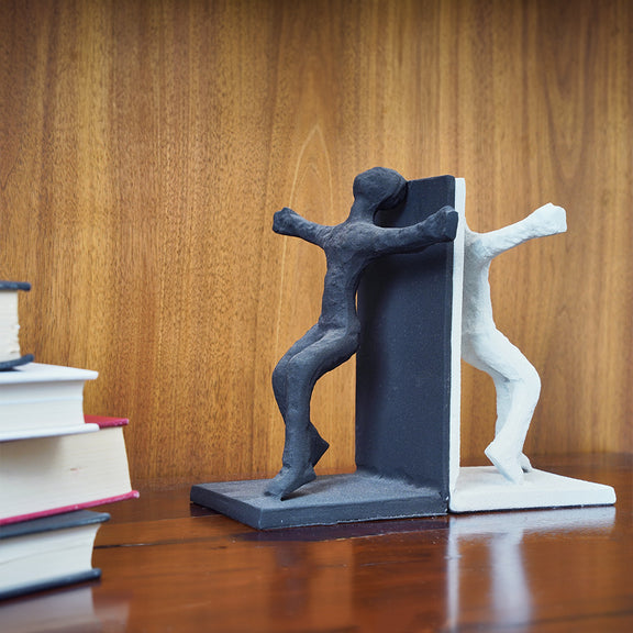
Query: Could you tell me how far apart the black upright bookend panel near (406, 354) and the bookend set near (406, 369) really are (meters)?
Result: 0.008 metres
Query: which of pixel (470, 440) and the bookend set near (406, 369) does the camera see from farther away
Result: pixel (470, 440)
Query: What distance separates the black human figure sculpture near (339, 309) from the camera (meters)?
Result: 0.717 metres
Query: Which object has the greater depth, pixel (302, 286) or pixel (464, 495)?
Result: pixel (302, 286)
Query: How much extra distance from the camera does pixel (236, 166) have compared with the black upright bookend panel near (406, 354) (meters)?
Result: 0.127 metres
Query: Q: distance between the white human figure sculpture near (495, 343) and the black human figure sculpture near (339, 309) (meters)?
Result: 0.095 metres
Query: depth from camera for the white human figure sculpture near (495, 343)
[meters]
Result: 0.752 metres
